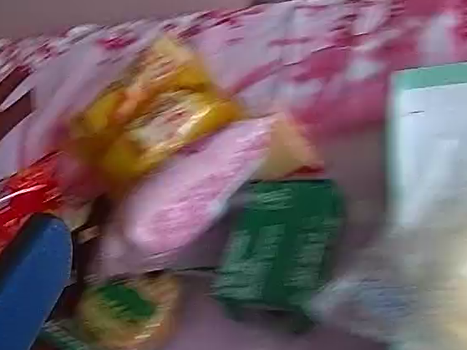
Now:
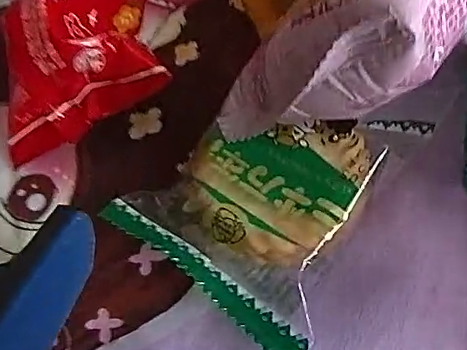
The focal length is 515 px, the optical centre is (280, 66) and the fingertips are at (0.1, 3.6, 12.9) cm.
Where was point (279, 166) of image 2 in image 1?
[122, 299]
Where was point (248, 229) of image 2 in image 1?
[105, 335]
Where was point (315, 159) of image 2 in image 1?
[139, 294]
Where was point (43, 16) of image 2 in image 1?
out of view
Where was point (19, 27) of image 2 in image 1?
out of view
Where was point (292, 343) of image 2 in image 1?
out of view
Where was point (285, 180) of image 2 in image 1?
[124, 307]
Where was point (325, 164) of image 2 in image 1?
[144, 297]
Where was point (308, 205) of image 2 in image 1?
[135, 320]
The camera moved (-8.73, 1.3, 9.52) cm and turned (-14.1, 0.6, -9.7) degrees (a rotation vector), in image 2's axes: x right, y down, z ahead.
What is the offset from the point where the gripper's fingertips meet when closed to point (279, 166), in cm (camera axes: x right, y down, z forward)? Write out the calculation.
In image 1: (122, 299)
Lens distortion: too large to triangulate
Estimated depth ≈ 13.4 cm
Right of the camera = (x − centre x) × depth ÷ focal length = (279 − 280) × 13.4 ÷ 515 = 0.0 cm
Down from the camera = (y − centre y) × depth ÷ focal length = (166 − 66) × 13.4 ÷ 515 = 2.6 cm
Offset = (right, down, depth) − fingertips = (0.0, 2.6, 13.4) − (0.1, 3.6, 12.9) = (-0.1, -1.0, 0.5) cm
Between the fingers? maybe
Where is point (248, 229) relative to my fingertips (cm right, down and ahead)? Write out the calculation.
In image 1: (105, 335)
Lens distortion: too large to triangulate
Estimated depth ≈ 12.4 cm
Right of the camera ≈ -0.8 cm
Down from the camera ≈ 4.1 cm
Offset = (right, down, depth) − fingertips = (-0.8, 4.1, 12.4) − (0.1, 3.6, 12.9) = (-0.9, 0.5, -0.5) cm
Between the fingers? yes
